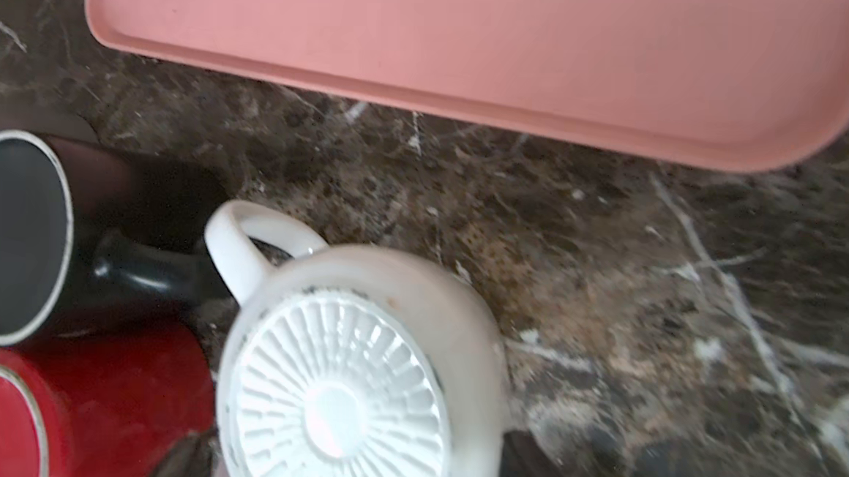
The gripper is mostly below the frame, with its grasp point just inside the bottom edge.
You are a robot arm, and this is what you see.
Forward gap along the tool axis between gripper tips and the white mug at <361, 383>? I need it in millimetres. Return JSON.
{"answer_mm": 39}
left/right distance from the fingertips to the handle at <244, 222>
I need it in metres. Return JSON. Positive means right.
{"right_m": -0.041}
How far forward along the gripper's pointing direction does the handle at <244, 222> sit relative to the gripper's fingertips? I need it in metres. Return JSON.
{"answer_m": 0.105}
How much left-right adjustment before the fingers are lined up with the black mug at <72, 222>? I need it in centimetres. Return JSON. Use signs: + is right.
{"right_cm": -10.1}
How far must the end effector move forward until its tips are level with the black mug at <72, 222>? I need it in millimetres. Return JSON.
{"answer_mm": 94}
